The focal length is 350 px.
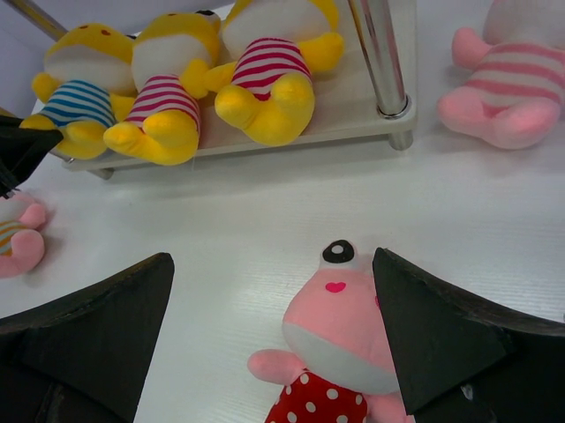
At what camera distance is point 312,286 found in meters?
0.280

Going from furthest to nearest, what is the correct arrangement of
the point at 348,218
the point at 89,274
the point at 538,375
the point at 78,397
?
the point at 89,274
the point at 348,218
the point at 78,397
the point at 538,375

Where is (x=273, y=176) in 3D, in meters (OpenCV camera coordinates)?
(-0.013, -0.046, 0.430)

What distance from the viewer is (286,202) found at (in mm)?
409

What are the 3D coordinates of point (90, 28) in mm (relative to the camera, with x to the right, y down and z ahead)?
(-252, -241, 447)

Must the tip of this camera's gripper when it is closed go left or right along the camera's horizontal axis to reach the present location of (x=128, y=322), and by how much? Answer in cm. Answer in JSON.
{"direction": "left", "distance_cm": 4.3}

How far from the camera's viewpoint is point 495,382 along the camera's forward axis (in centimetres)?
6.4

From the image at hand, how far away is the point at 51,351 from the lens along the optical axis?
72 mm

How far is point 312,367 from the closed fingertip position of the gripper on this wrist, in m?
0.152

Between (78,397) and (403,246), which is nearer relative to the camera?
(78,397)

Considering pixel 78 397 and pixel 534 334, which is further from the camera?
pixel 78 397

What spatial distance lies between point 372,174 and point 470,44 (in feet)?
0.496

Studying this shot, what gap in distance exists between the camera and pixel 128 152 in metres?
0.367

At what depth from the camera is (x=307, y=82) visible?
0.289 metres

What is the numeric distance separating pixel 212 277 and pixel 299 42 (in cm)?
27.3

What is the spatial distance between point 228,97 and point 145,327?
22.4 cm

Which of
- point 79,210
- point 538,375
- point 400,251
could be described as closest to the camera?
point 538,375

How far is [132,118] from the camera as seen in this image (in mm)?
365

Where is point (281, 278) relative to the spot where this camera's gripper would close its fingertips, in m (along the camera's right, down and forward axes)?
(0.002, 0.051, 0.230)

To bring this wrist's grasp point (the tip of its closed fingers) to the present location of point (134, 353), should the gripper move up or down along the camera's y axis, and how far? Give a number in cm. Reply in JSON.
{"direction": "down", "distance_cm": 2.6}

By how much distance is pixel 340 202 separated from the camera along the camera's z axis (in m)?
0.381

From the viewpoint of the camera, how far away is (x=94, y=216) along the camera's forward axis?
546 millimetres

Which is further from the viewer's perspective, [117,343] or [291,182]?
[291,182]

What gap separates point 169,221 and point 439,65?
386 mm

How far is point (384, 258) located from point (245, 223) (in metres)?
0.300

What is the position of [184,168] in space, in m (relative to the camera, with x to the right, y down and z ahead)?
(-0.143, -0.065, 0.499)

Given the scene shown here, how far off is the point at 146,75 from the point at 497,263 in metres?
0.401
